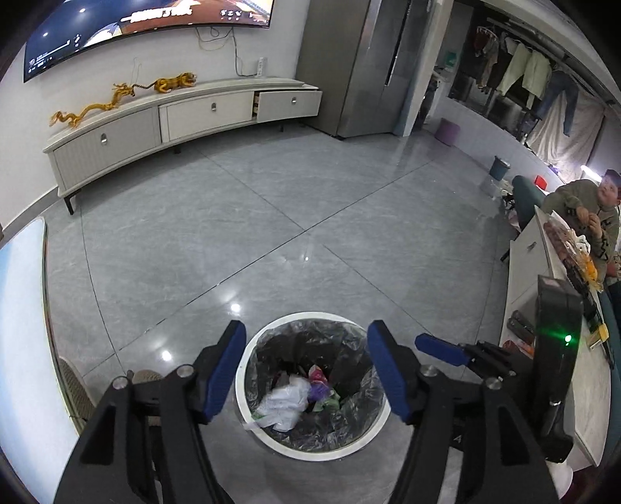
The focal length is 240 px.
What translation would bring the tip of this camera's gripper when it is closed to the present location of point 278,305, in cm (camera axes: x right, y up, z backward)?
(-8.3, -9.4, -55.1)

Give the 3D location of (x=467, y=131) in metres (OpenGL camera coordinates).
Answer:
(2.385, 1.940, -2.558)

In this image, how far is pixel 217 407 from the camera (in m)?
0.073

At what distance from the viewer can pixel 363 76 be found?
1295 mm

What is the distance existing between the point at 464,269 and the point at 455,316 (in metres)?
0.311

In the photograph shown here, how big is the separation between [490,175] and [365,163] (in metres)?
2.369

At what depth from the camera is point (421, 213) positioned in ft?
3.897

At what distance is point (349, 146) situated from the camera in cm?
160.9

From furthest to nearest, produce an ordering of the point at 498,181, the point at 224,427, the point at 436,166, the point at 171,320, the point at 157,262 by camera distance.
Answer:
the point at 498,181
the point at 436,166
the point at 157,262
the point at 171,320
the point at 224,427

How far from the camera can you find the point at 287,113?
1.391 metres

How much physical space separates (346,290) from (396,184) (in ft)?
3.005

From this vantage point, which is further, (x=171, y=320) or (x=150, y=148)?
(x=150, y=148)

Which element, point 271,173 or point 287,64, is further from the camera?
point 287,64

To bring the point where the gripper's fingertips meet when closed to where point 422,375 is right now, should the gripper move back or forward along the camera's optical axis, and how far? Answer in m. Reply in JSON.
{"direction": "back", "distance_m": 0.053}

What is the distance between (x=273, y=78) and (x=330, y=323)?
170.6cm

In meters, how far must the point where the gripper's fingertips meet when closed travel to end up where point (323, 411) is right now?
0.327

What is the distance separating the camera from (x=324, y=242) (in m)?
0.888

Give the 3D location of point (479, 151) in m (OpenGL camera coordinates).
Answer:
(2.579, 1.645, -2.585)

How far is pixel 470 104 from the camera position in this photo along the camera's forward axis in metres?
2.426

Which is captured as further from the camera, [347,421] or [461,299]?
[461,299]

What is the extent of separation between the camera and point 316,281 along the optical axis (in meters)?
0.764

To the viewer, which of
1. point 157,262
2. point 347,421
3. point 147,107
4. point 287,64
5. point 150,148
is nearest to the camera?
point 347,421

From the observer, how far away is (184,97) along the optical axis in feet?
2.884

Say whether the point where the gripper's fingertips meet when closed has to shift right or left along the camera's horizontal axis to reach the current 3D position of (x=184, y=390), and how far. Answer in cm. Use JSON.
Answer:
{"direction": "left", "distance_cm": 4.3}

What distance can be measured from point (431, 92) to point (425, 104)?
223 millimetres

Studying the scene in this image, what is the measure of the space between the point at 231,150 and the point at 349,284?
3.505 ft

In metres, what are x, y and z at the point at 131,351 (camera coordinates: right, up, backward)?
(-0.484, -0.249, -0.487)
